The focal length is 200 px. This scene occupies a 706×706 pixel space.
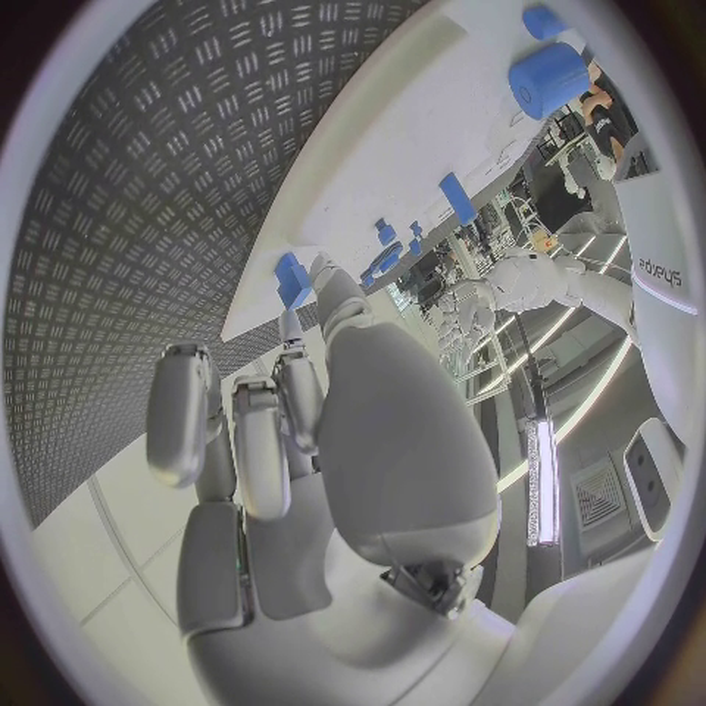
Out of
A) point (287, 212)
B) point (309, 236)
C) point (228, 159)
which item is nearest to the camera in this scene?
point (228, 159)

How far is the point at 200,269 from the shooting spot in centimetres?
8.5

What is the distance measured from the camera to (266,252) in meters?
0.106

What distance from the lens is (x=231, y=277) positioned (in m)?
0.108

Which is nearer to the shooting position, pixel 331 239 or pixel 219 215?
pixel 219 215

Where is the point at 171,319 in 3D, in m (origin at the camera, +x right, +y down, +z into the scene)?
(-0.108, -0.016, 0.094)

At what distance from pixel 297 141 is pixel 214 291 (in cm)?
8.6

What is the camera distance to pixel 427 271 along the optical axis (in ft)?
6.044

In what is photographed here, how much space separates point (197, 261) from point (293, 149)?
62 mm

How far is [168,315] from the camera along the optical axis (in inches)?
3.51

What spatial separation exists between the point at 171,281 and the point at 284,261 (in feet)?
0.224

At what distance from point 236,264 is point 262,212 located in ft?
0.105

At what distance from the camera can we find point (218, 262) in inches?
3.56

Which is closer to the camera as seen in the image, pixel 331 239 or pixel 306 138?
pixel 306 138

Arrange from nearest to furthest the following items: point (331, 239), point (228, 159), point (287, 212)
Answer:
point (228, 159) < point (287, 212) < point (331, 239)

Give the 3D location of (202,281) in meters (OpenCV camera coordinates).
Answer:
(-0.081, -0.032, 0.092)

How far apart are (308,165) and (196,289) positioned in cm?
8.1

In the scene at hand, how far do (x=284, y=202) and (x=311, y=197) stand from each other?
0.042 ft

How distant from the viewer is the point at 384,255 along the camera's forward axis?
10.89 inches

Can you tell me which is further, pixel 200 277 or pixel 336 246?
pixel 336 246

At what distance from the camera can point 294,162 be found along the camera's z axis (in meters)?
0.070

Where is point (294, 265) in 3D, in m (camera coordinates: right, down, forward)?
(-0.033, -0.045, 0.121)

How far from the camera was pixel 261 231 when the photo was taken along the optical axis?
0.092 m
